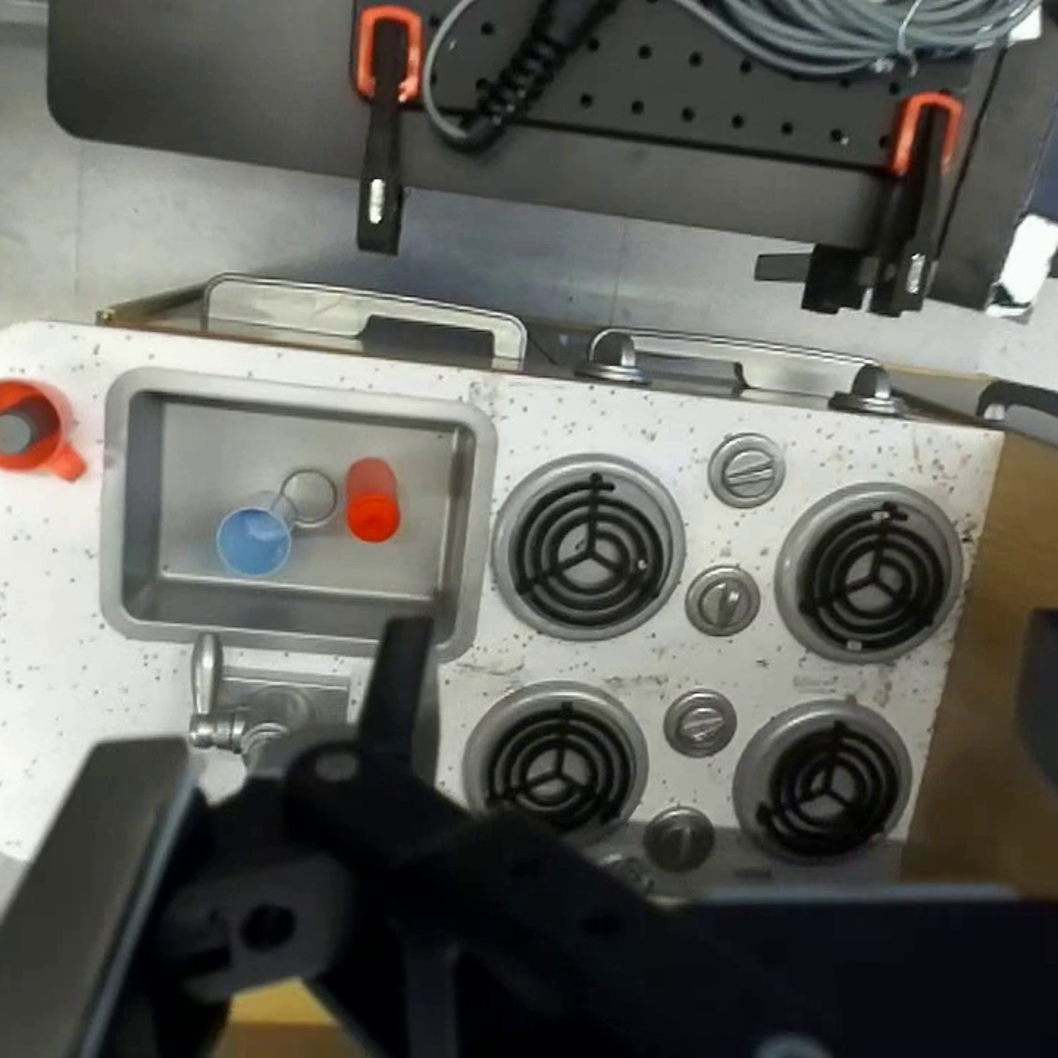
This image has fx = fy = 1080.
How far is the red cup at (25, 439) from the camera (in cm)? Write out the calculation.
Actual size: about 5.4 cm
Endpoints: (21, 472), (34, 382)
Size in the image = sqrt((34 - 21)^2 + (472 - 382)^2) = 91 px
Depth = focal length * actual size / size in the image = 1080 * 5.4 / 91 = 64.1 cm
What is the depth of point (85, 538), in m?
0.70
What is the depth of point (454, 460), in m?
0.77
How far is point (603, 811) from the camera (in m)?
0.79
